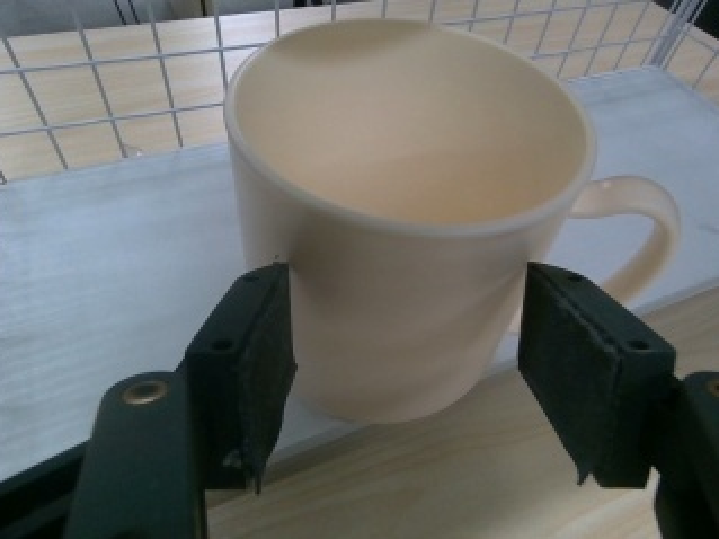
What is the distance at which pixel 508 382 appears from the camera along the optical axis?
18.9 centimetres

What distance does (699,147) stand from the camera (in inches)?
10.94

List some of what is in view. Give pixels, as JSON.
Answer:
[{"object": "mug", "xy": [413, 204]}]

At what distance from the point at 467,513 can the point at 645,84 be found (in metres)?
0.300

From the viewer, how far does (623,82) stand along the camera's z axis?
1.043 feet

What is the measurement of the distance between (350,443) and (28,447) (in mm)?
98

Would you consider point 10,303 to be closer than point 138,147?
Yes

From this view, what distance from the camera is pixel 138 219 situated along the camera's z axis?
20.3cm

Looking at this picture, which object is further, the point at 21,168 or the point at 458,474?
the point at 21,168

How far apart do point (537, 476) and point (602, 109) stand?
22.8 cm

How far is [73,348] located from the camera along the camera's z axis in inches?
6.48

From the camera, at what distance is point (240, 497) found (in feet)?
0.507

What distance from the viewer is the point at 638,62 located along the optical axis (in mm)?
358

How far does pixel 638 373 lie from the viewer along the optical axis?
0.070 metres

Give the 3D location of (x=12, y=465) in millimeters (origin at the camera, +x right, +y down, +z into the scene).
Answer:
(-100, 56, 140)

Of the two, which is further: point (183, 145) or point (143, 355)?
point (183, 145)

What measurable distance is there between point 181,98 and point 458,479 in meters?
0.250

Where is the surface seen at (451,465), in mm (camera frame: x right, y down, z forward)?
(32, 67, 167)
